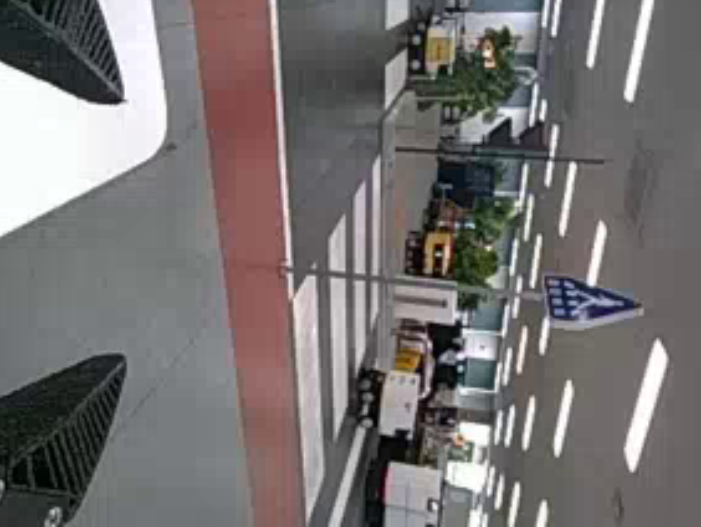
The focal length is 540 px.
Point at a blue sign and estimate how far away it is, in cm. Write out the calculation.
Position in the image: (582, 307)
Endpoints: (548, 303), (640, 303)
Size in the image = 640 - 548 = 92 px
Actual size: about 48.2 cm
Distance from the camera = focal length * actual size / size in the image = 540 * 48.2 / 92 = 282.9 cm
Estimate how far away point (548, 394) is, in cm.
853.3
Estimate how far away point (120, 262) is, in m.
1.72
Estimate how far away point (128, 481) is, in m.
1.85
